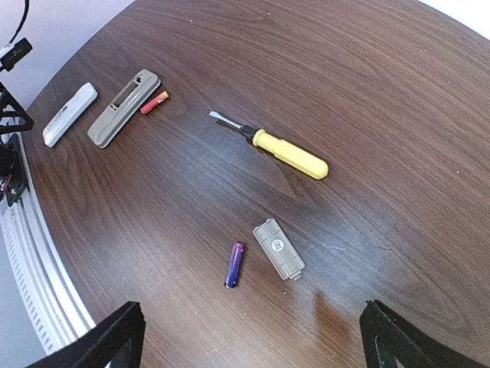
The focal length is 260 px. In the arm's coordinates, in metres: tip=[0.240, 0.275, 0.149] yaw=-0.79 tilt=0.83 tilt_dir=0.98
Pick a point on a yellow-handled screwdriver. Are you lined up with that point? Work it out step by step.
Yellow-handled screwdriver: at (289, 153)
Going straight down, the gripper lands at: (286, 300)
Gap right in the picture ≈ 0.013 m
Gap up in the picture ≈ 0.138 m
Picture right, in the arm's axes = (cos(yaw), sin(yaw)) = (cos(-0.79), sin(-0.79)) = (0.704, -0.710)
Picture up, in the arm's axes = (-sin(yaw), cos(yaw)) = (0.710, 0.704)
Move = gap right * picture right + gap up * picture up = 0.013 * (0.704, -0.710) + 0.138 * (0.710, 0.704) = (0.107, 0.088) m
New position = tip + move = (0.240, 0.275) + (0.107, 0.088) = (0.347, 0.363) m
Distance to move = sqrt(0.107^2 + 0.088^2) = 0.139 m
Lined up (within 0.02 m)? 0.139 >= 0.02, so no
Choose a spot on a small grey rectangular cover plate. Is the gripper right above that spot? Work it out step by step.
Small grey rectangular cover plate: at (281, 253)
Going straight down, the gripper lands at: (286, 300)
Gap right in the picture ≈ -0.004 m
Gap up in the picture ≈ 0.045 m
Picture right, in the arm's axes = (cos(yaw), sin(yaw)) = (cos(-0.79), sin(-0.79)) = (0.704, -0.710)
Picture up, in the arm's axes = (-sin(yaw), cos(yaw)) = (0.710, 0.704)
Move = gap right * picture right + gap up * picture up = -0.004 * (0.704, -0.710) + 0.045 * (0.710, 0.704) = (0.029, 0.035) m
New position = tip + move = (0.240, 0.275) + (0.029, 0.035) = (0.269, 0.310) m
Distance to move = sqrt(0.029^2 + 0.035^2) = 0.045 m
Lined up (within 0.02 m)? 0.045 >= 0.02, so no
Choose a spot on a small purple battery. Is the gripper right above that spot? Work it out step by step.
Small purple battery: at (237, 252)
Going straight down, the gripper lands at: (286, 300)
Gap right in the picture ≈ -0.043 m
Gap up in the picture ≈ 0.046 m
Picture right, in the arm's axes = (cos(yaw), sin(yaw)) = (cos(-0.79), sin(-0.79)) = (0.704, -0.710)
Picture up, in the arm's axes = (-sin(yaw), cos(yaw)) = (0.710, 0.704)
Move = gap right * picture right + gap up * picture up = -0.043 * (0.704, -0.710) + 0.046 * (0.710, 0.704) = (0.002, 0.063) m
New position = tip + move = (0.240, 0.275) + (0.002, 0.063) = (0.242, 0.338) m
Distance to move = sqrt(0.002^2 + 0.063^2) = 0.063 m
Lined up (within 0.02 m)? 0.063 >= 0.02, so no
